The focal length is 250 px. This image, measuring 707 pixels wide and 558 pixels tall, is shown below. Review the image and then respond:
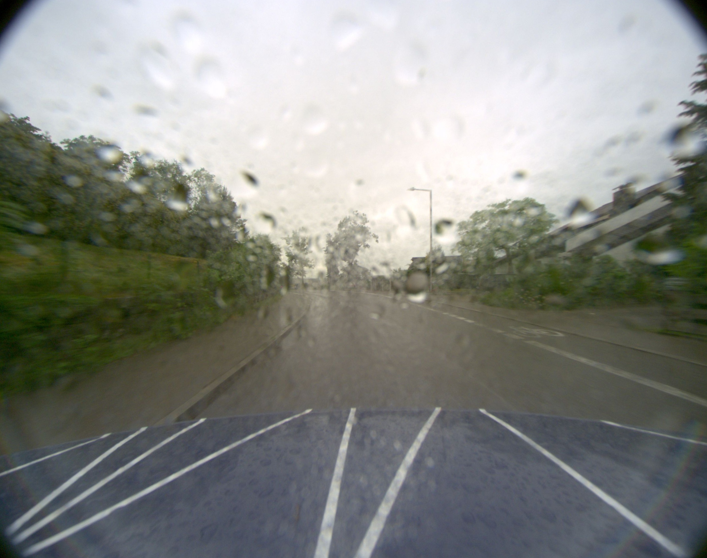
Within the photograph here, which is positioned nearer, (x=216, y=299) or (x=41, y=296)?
(x=41, y=296)

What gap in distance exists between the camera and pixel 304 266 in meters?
60.7

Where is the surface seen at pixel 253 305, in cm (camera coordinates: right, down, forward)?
(-519, 139, 1298)

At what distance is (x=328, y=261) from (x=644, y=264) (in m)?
54.1

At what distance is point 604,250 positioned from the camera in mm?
13618

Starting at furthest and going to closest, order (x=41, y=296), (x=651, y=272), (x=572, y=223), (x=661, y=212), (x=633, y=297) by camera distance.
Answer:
(x=572, y=223), (x=661, y=212), (x=651, y=272), (x=633, y=297), (x=41, y=296)

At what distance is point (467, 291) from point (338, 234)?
2645 centimetres

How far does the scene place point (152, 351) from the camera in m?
5.50

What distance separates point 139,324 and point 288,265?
5967cm

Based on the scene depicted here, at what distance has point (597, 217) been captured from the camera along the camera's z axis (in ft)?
59.6

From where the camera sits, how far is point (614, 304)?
9.23 m

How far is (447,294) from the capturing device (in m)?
19.1

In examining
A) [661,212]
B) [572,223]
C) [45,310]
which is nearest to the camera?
[45,310]

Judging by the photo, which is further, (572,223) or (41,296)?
(572,223)

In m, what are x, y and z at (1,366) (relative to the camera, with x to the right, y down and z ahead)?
(-4.62, 1.15, 3.28)

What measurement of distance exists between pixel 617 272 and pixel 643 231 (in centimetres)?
703

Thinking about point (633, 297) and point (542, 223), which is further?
point (542, 223)

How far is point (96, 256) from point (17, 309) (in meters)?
9.76

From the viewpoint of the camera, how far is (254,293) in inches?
531

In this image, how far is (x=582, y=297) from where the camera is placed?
944 cm

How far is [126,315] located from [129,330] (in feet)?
1.03

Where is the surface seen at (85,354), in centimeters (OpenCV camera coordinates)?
(-456, 129, 425)

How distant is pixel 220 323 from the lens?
28.7 feet
